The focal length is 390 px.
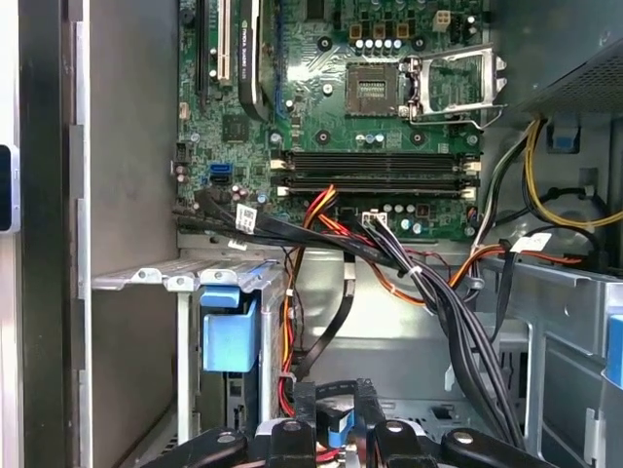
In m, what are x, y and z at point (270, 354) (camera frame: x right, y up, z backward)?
(-0.019, -0.057, -0.189)

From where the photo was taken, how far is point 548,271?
0.659 ft

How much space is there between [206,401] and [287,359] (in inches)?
3.10

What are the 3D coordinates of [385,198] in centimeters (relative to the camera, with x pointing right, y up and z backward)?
(6.1, 3.2, -30.8)

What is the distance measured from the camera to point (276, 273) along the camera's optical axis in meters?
0.243

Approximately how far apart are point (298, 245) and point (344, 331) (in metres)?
0.117

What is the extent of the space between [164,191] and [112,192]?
0.074m

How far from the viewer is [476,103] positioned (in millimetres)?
283

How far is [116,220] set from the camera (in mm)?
230

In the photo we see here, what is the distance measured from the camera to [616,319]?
0.160 metres

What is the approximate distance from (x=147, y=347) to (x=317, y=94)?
0.233 metres

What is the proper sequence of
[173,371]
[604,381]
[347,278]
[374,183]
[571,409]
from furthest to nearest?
1. [173,371]
2. [374,183]
3. [347,278]
4. [571,409]
5. [604,381]

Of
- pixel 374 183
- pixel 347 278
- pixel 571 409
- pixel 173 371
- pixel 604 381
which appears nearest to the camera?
pixel 604 381

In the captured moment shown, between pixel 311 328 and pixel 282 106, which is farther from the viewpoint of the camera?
pixel 311 328

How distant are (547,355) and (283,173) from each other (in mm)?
217

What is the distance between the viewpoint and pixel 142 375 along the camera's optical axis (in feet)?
0.875

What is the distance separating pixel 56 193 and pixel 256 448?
133 millimetres

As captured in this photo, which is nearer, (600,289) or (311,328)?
(600,289)

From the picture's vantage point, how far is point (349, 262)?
0.270 meters

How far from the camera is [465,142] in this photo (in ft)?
1.002

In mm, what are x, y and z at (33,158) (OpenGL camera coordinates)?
(-117, 34, -162)

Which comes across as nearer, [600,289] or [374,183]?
[600,289]

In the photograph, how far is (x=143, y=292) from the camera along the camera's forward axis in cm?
27.3
